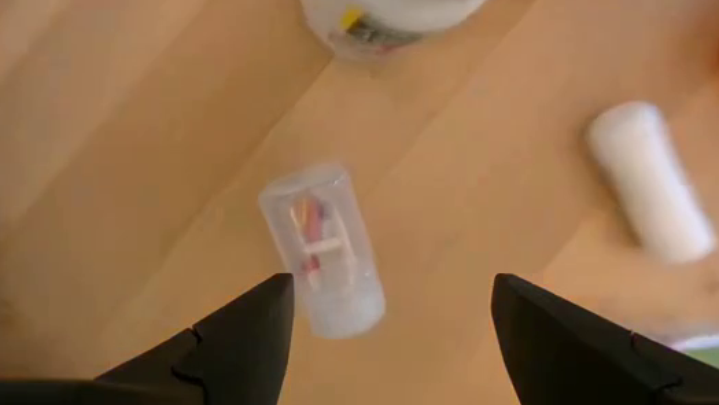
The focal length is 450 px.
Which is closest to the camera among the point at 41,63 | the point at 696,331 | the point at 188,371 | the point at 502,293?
the point at 188,371

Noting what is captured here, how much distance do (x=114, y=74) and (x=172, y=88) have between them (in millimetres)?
20

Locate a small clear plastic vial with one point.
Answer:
(324,249)

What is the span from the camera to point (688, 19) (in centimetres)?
21.6

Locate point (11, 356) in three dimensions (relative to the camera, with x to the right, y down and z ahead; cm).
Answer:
(-13.5, 6.0, 16.3)

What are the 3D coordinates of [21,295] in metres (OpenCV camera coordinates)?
(-0.129, 0.035, 0.161)

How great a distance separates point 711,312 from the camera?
25.1 cm

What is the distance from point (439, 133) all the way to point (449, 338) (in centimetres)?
9.6

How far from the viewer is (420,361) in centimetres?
21.0

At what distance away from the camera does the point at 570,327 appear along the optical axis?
7.4cm

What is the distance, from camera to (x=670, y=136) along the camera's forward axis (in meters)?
0.224

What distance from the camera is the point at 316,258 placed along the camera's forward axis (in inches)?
7.40

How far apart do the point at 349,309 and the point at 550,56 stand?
0.143 meters

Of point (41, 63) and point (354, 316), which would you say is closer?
point (41, 63)

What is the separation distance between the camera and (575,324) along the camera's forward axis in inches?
2.98

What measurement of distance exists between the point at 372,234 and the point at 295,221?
0.034 m

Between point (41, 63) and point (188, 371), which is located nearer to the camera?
point (188, 371)

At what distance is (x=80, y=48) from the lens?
155 mm
